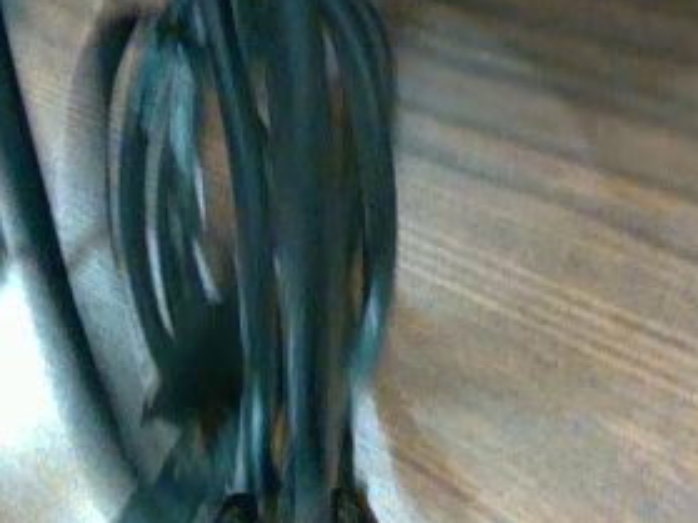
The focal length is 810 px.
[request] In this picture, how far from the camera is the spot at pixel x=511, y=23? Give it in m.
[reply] That's 0.155 meters.
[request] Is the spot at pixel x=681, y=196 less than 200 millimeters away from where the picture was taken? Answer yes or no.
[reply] Yes
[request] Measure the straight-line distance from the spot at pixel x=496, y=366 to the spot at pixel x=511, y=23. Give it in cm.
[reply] ~6.8 centimeters
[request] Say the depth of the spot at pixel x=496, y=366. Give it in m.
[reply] 0.172 meters or so.
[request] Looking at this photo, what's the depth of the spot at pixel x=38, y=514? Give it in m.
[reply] Estimated at 0.317 meters.
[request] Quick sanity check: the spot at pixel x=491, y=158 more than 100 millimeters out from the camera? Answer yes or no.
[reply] Yes
